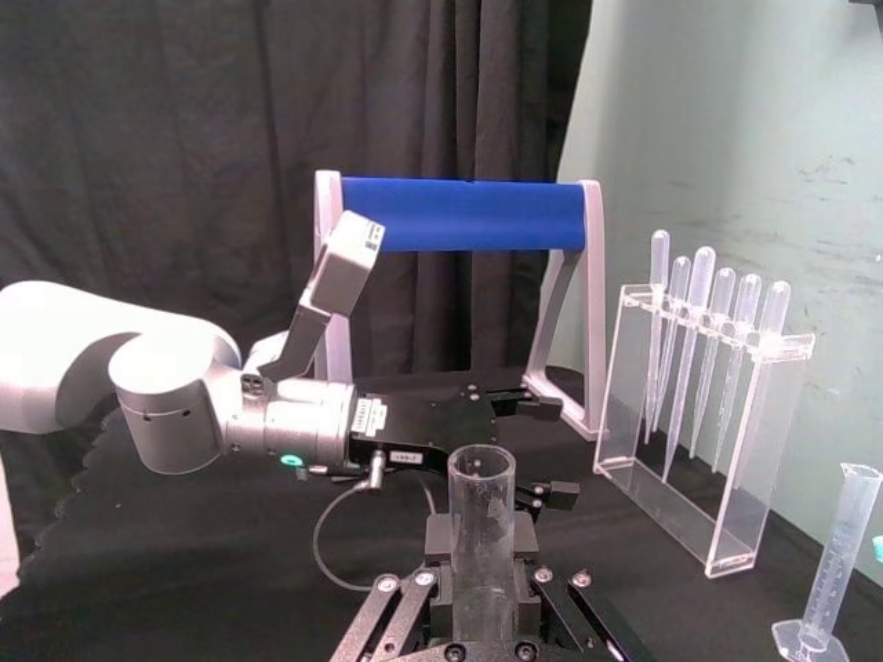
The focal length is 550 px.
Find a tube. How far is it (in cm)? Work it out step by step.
Pixel: (479, 469)
Edge pixels: (455, 543), (513, 542)
Size in the image = sqrt((513 - 455)**2 + (543 - 542)**2) = 58 px
True size ~ 1.5 cm
Depth = focal length * true size / size in the image = 550 * 1.5 / 58 = 14.2 cm
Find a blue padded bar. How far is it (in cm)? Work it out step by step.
Pixel: (428, 214)
Edge pixels: (462, 249), (464, 182)
Size in the image = sqrt((464 - 462)**2 + (249 - 182)**2) = 67 px
True size ~ 6.5 cm
Depth = focal length * true size / size in the image = 550 * 6.5 / 67 = 53.4 cm
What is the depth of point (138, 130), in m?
1.055
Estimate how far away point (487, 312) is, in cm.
92.4
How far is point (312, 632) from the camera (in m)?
0.347
